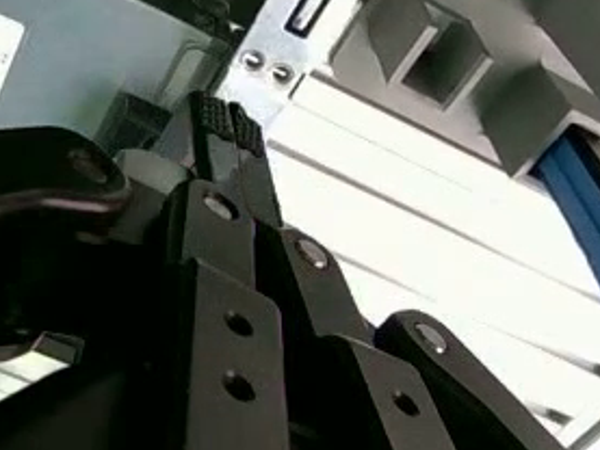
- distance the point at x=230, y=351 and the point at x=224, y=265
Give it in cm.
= 2.4
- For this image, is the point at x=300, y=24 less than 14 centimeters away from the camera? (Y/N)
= N.
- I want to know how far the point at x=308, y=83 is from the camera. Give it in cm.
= 38.4
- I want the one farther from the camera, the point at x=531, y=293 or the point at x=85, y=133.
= point at x=531, y=293
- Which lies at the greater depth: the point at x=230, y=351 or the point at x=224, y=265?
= point at x=224, y=265
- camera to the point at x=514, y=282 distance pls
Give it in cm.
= 45.9
